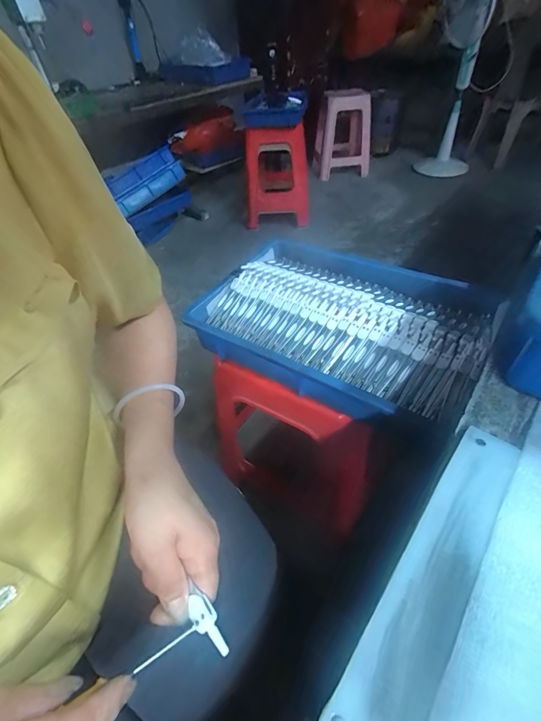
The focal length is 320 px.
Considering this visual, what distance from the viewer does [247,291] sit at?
55.0 centimetres

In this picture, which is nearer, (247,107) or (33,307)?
(33,307)

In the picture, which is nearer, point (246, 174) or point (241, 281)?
point (241, 281)

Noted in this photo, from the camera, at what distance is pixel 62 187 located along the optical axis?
0.209m

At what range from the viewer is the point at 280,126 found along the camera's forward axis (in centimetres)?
142.7

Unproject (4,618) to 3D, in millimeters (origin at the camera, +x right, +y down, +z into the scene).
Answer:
(-154, 150, 188)

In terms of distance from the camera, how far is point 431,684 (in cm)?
15.1

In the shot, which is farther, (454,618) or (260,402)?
(260,402)

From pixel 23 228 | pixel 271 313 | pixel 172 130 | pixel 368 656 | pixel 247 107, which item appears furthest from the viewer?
pixel 172 130

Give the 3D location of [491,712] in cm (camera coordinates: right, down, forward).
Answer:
(9.7, 15.4, 14.2)

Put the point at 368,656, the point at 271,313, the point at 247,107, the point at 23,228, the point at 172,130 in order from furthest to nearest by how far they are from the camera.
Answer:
the point at 172,130 → the point at 247,107 → the point at 271,313 → the point at 23,228 → the point at 368,656

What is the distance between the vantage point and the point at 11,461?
187 mm

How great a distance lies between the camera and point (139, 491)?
0.241 m

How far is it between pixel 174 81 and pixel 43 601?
2.074m

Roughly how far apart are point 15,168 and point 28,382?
12.4cm

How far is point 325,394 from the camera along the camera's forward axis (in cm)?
44.1

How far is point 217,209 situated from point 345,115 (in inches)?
39.09

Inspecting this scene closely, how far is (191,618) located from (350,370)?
12.80 inches

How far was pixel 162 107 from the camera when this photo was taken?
5.459 feet

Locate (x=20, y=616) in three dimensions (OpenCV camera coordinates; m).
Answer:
(-0.150, 0.154, 0.195)

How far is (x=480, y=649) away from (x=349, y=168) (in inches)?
99.34

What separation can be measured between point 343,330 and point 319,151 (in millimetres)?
2066

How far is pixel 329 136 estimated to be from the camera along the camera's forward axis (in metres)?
1.940
